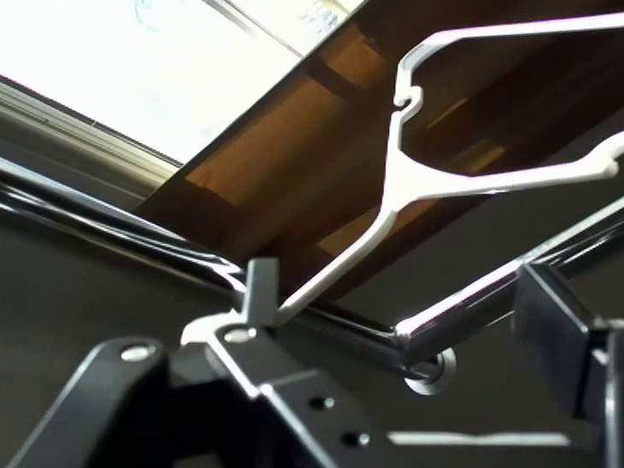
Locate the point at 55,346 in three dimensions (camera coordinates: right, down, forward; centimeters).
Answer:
(-50.2, 22.0, 121.0)

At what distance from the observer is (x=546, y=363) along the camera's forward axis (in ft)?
0.502

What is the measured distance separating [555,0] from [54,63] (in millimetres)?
804

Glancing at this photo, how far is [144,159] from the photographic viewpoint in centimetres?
119.1

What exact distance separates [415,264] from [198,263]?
3.452 ft

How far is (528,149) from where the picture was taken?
43.77 inches

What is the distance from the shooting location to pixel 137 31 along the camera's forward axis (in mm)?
1047

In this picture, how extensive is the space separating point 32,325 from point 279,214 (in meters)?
0.534

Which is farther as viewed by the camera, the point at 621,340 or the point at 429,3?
the point at 429,3

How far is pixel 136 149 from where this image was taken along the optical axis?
1.186 metres

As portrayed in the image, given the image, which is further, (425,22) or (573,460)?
(425,22)

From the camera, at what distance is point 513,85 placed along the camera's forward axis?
0.993 m

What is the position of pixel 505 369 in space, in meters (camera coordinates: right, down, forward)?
(0.351, 0.247, 1.177)

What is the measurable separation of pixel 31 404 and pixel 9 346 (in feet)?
0.371

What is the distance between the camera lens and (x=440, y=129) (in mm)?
1021

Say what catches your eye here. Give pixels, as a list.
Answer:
- coat hanger (497, 183)

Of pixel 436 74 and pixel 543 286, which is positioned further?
pixel 436 74

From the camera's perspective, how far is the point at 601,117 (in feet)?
3.571
